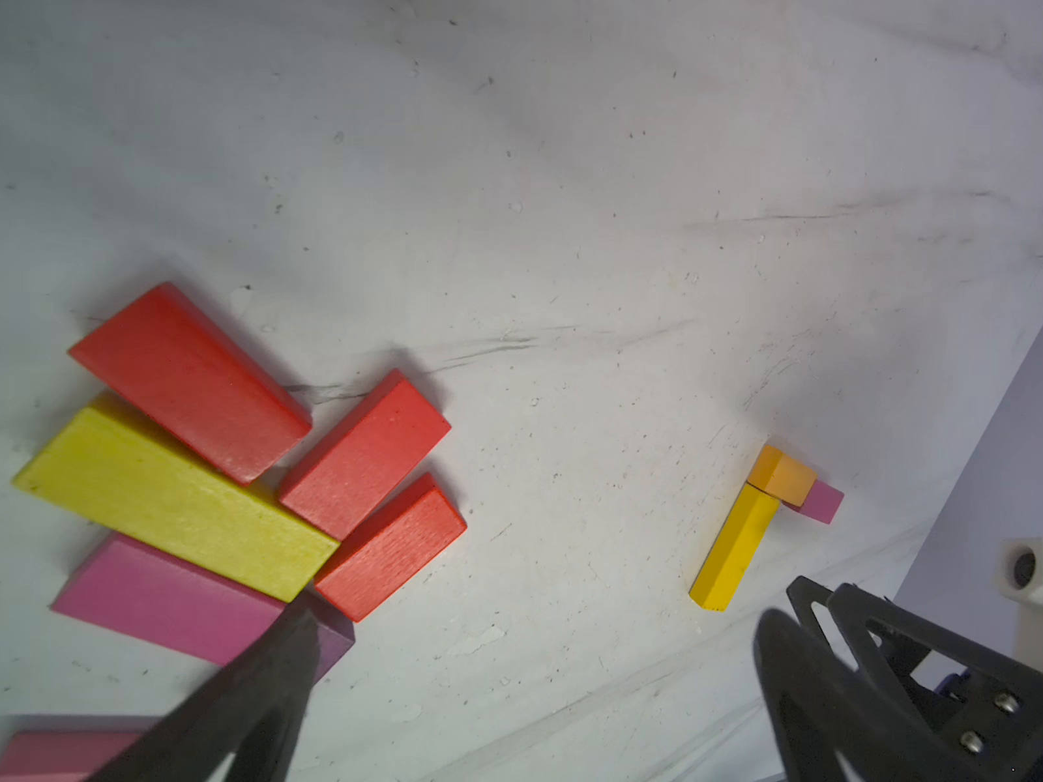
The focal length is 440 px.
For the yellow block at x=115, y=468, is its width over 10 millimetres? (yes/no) Yes.
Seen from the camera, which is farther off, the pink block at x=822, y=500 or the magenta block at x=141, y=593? The pink block is more distant.
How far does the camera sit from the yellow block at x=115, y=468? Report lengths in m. Estimated at 0.13 metres.
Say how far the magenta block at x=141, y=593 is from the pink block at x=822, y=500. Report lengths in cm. Just about 42 centimetres.
